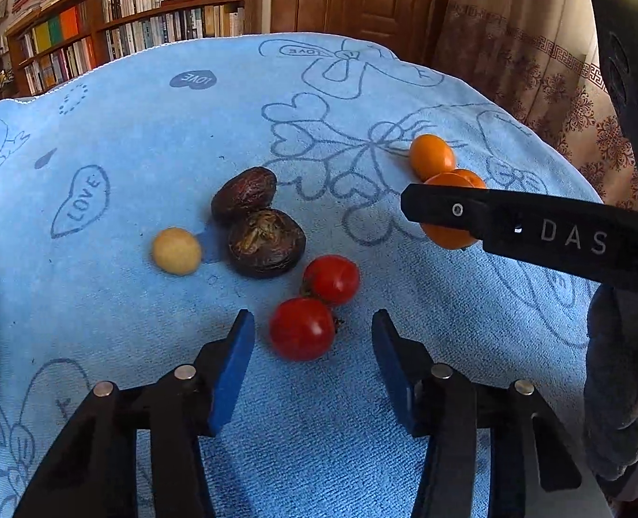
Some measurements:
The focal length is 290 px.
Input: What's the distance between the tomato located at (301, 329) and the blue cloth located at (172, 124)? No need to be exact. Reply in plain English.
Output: The distance of the tomato located at (301, 329) from the blue cloth located at (172, 124) is about 24cm.
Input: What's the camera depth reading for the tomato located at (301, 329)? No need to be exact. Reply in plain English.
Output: The photo places the tomato located at (301, 329) at a depth of 12cm.
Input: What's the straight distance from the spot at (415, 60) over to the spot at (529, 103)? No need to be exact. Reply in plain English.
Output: In the real scene, the spot at (415, 60) and the spot at (529, 103) are separated by 75cm, point to point.
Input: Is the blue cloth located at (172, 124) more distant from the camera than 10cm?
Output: yes
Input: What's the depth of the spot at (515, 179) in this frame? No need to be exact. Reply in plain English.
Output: Looking through the camera, the spot at (515, 179) is about 23cm away.
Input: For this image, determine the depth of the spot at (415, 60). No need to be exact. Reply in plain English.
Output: The camera is separated from the spot at (415, 60) by 115cm.
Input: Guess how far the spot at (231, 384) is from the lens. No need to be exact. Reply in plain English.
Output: From where the picture was taken, the spot at (231, 384) is about 8cm away.
